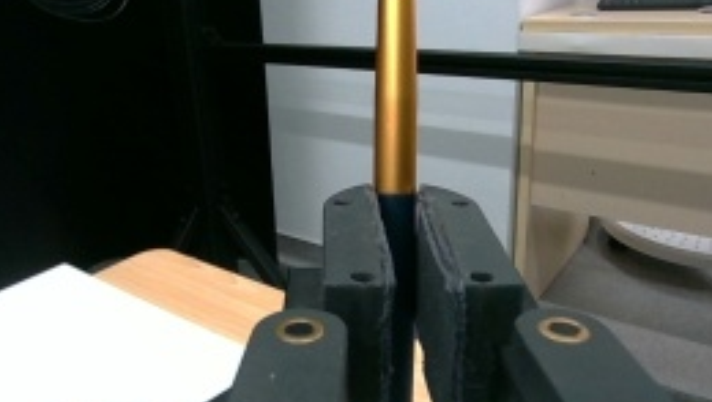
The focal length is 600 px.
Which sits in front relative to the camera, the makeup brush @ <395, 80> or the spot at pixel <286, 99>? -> The makeup brush @ <395, 80>
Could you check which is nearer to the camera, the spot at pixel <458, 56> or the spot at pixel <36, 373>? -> The spot at pixel <36, 373>
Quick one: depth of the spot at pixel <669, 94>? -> About 44.5 inches
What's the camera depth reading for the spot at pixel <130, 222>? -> About 58.2 inches
